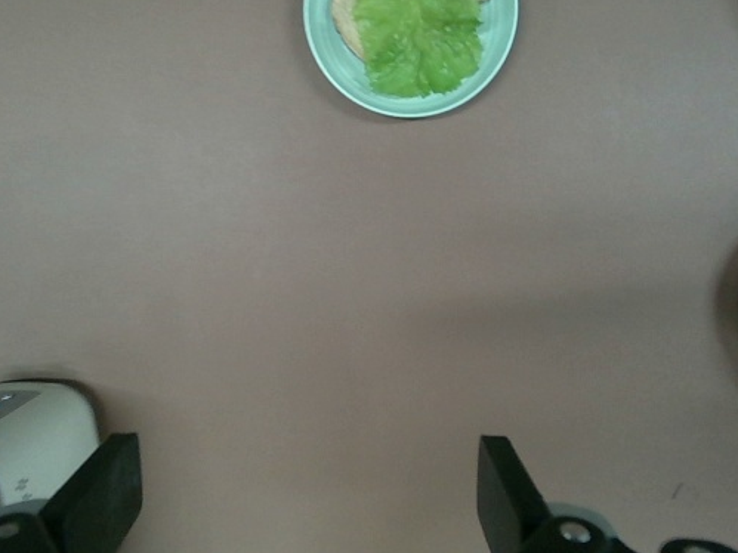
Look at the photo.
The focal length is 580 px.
Prompt: what is distance of the spot at pixel (198, 121) to the camera
I need it in cm. Leave out the unit.
Response: 56

Prompt: Length of the straight line joining the spot at pixel (333, 494) and the spot at pixel (650, 547) in cm? Leave out the unit.
Response: 34

Prompt: How far is the spot at pixel (198, 121) located from the spot at pixel (459, 370) in cm? Leave out the unit.
Response: 37

Prompt: Find the distance between the spot at pixel (61, 293) and the camera. I need it in cm. Leave out the unit.
Response: 58

Prompt: Can you tell how far the spot at pixel (565, 376) is from the camera in cm? Leave out the unit.
Response: 61

